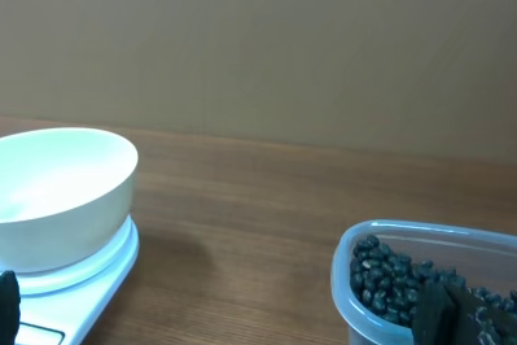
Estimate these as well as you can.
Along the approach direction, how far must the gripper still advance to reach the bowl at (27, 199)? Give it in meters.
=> 0.27 m more.
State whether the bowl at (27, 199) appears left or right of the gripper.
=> That's left.
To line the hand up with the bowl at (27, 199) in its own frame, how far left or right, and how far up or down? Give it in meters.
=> Move 0.19 m left and 0.14 m down.
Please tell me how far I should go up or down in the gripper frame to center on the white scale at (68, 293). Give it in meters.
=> Go 0.17 m down.
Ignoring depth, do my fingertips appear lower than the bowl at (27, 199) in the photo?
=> Yes.
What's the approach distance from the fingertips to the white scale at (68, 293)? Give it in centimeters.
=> 17 cm.
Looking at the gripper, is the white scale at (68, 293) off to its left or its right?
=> Left.
